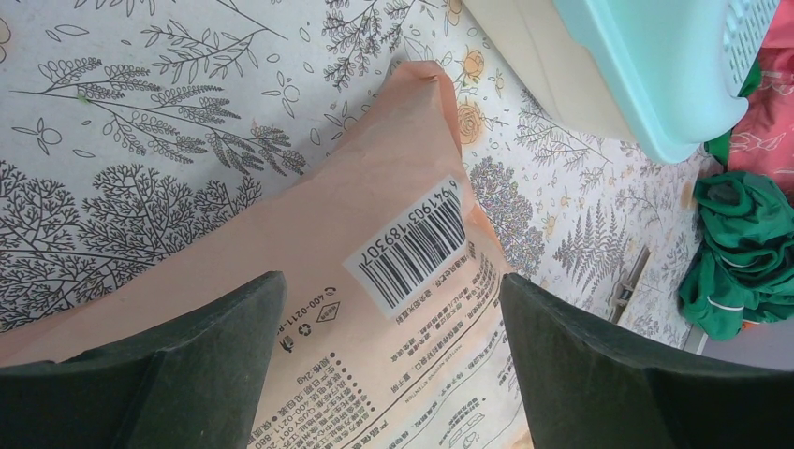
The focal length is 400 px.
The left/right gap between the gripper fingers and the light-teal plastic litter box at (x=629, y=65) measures one hundred twenty-one millimetres right.
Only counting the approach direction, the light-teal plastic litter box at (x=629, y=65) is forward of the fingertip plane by one hundred fifteen millimetres.
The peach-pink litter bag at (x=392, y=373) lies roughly forty-nine millimetres from the fingertips.
